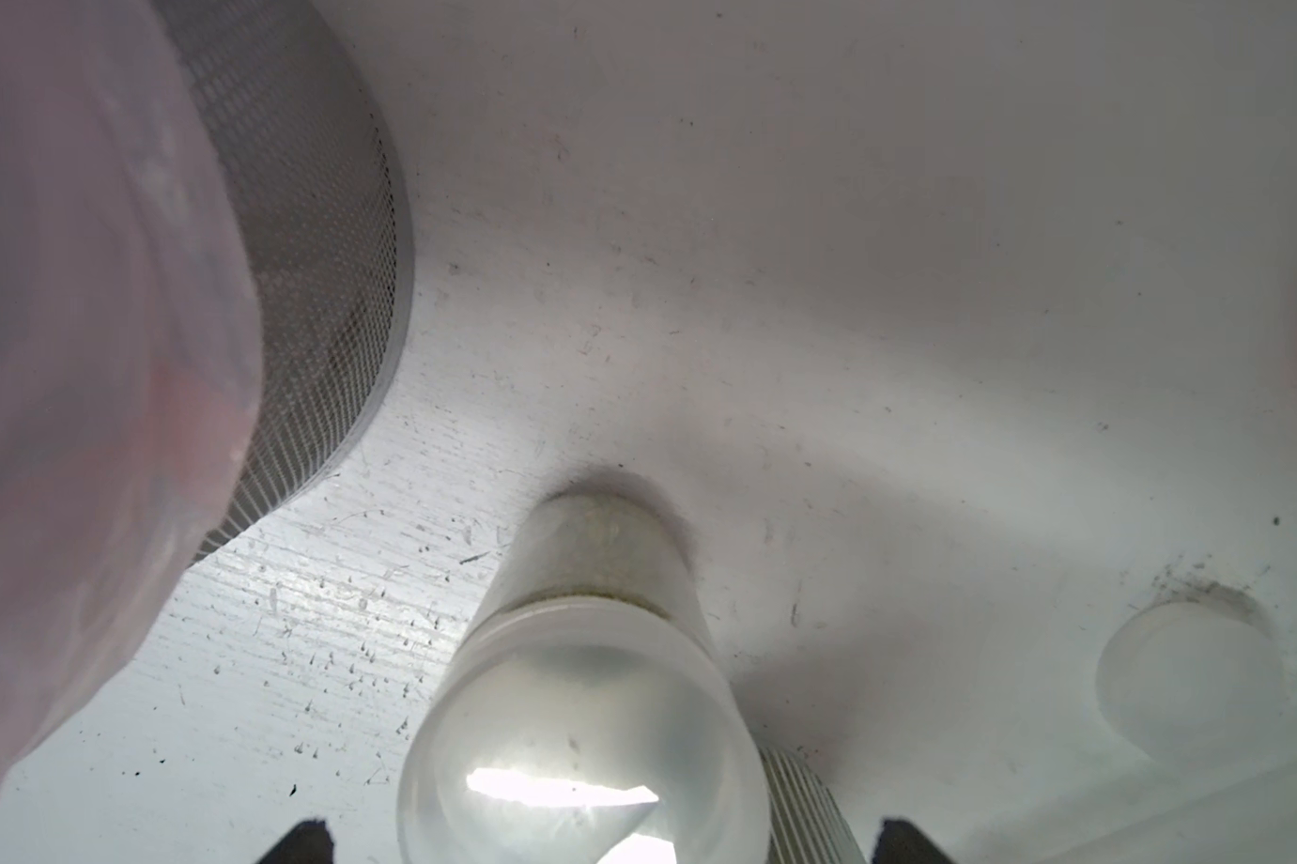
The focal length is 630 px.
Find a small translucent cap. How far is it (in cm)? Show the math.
Location: (1186, 678)
Edge pixels: (1098, 710), (1277, 656)
Size in pixels = √((1277 - 1098)² + (710 - 656)²) = 187 px
True size ≈ 6.7 cm
Depth = focal length · true size / size in pixels = 630 · 6.7 / 187 = 22.6 cm
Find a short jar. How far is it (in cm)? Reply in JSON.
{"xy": [581, 813], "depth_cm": 10.6}
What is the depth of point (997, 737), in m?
0.243
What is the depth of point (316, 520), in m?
0.232
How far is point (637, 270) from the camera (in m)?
0.214
